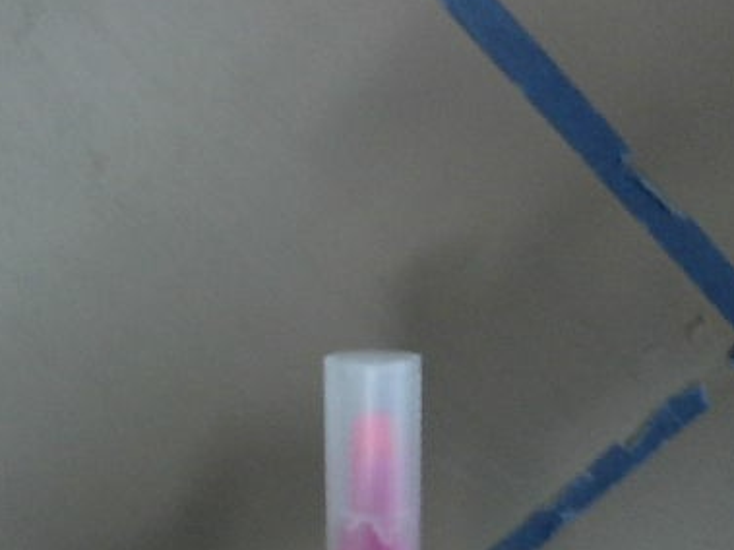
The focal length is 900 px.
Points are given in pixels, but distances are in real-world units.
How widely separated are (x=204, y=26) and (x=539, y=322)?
109 millimetres

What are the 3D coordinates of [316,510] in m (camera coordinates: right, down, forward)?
(-0.013, 0.063, 0.236)

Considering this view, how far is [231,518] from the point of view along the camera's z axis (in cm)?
23.4

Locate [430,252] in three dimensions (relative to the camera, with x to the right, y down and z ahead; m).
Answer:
(0.016, -0.005, 0.225)

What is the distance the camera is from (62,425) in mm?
222

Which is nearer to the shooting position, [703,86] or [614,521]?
[703,86]

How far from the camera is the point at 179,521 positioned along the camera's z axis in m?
0.232

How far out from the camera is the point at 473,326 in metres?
0.230

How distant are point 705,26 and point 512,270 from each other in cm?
7.1

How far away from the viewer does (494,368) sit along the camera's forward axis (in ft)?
0.767

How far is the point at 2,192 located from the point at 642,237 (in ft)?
0.511

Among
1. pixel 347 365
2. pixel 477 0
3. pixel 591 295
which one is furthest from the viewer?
pixel 591 295

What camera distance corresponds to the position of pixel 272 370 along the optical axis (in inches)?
8.91

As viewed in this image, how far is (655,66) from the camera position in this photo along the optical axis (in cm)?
22.1

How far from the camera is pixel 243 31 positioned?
0.678 feet

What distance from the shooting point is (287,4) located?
0.207 meters

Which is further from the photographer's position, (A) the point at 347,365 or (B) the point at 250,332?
(B) the point at 250,332

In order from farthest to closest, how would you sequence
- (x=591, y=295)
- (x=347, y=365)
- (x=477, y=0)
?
(x=591, y=295) → (x=477, y=0) → (x=347, y=365)

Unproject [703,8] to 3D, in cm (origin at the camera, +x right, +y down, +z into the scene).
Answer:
(7.8, -6.2, 22.0)

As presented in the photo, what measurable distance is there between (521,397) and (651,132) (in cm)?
7.3

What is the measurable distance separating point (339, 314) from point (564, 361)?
0.060 m

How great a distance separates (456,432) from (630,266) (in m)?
0.061
